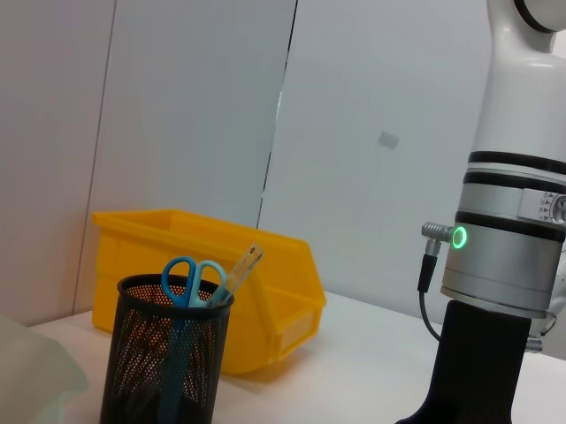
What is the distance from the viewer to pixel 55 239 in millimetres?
551

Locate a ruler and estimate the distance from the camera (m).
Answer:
(244, 268), 0.380 m

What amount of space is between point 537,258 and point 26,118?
43.1 cm

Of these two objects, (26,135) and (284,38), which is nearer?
(26,135)

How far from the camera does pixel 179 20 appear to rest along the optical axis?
652 mm

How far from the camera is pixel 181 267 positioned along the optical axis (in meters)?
0.506

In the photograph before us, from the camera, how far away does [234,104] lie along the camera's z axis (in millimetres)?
798

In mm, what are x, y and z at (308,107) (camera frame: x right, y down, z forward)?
(52, -180, 901)

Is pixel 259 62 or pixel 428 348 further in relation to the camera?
pixel 259 62

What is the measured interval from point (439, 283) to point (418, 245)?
6.6 cm

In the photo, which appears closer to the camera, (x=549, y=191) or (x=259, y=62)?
(x=549, y=191)

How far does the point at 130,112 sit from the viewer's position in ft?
1.997

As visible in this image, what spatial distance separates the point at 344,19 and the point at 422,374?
0.567 metres

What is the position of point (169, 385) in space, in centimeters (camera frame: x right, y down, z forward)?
(-7.2, 11.4, 36.1)

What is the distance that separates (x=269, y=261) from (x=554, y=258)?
1.127ft

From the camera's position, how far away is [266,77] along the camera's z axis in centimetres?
86.6

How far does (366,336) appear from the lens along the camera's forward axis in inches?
27.25

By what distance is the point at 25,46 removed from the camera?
0.475m
